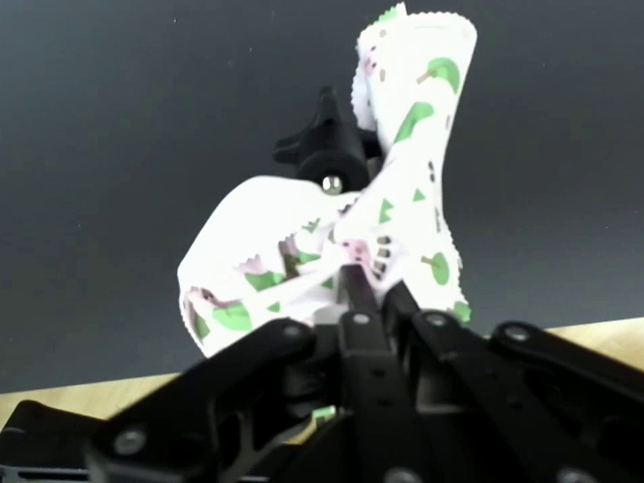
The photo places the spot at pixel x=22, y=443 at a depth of 324 millimetres.
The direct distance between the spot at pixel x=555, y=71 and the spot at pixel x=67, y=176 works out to 402 millimetres.
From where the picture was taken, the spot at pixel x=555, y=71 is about 378 millimetres away.
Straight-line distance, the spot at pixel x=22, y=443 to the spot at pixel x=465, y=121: 401 millimetres.
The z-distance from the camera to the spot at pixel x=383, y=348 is 111 millimetres.
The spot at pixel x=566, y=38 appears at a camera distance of 366 millimetres.
